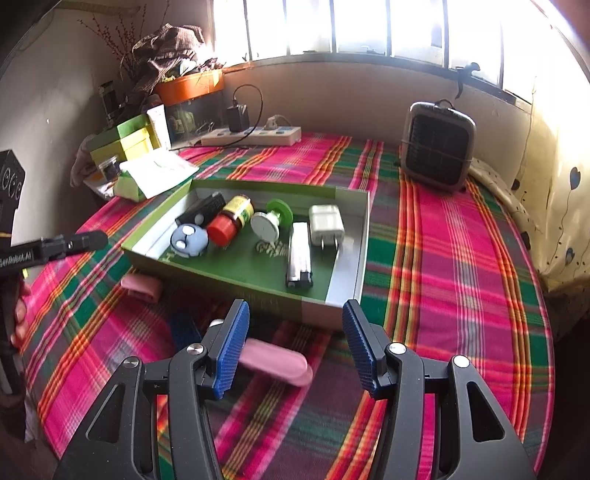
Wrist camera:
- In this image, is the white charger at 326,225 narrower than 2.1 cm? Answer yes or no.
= No.
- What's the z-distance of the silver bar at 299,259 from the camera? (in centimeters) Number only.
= 20.2
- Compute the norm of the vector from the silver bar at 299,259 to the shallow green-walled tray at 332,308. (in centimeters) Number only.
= 7.0
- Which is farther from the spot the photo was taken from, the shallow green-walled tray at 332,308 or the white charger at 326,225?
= white charger
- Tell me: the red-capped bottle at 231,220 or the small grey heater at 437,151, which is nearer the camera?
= red-capped bottle
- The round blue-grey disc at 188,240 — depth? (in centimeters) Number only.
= 21.9
